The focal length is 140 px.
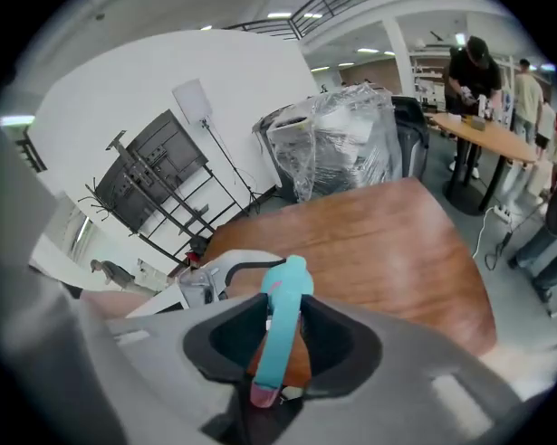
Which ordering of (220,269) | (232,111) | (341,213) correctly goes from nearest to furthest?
(220,269) < (341,213) < (232,111)

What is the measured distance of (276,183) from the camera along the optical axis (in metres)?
1.787

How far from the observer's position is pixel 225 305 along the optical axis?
75 mm

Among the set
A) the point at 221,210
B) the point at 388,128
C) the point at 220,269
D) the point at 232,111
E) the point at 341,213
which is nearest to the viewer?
the point at 220,269

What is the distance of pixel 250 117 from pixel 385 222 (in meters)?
1.714

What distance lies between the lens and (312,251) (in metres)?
0.395

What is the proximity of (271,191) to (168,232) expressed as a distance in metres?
1.471

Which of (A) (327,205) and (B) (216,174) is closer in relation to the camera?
(A) (327,205)

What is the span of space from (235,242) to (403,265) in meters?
0.595

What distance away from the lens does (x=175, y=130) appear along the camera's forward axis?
995 millimetres

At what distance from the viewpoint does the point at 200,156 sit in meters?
1.214

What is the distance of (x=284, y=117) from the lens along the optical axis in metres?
0.619

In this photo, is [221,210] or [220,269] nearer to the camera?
[220,269]

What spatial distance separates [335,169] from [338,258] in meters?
0.423

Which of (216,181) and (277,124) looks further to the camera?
(216,181)

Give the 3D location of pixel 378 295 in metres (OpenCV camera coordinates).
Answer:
(0.221, 0.163, 0.240)

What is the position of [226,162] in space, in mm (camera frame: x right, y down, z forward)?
(-592, -688, 1446)

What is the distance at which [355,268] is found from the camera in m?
0.306

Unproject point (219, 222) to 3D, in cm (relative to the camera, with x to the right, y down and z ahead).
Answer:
(-77.0, -0.7, 171.7)

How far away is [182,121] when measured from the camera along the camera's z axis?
1.023m

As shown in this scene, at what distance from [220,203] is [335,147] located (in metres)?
1.473

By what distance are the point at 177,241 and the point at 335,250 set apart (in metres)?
1.913

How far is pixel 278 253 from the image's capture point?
0.447m
